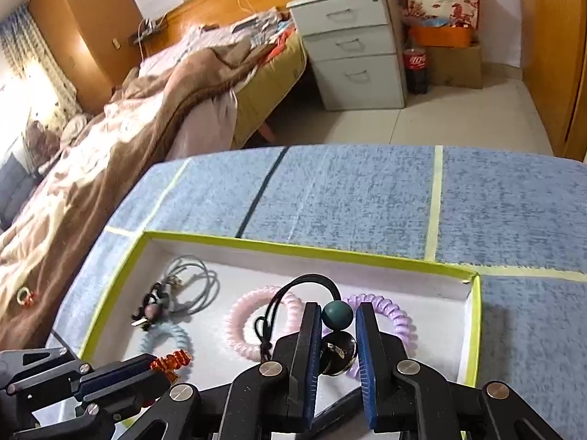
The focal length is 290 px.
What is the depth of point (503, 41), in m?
1.061
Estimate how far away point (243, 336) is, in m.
0.179
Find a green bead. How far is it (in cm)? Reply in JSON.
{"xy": [336, 313], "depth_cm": 11.9}
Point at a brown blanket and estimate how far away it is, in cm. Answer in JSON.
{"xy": [149, 130], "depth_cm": 65.6}
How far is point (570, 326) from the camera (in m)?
0.128
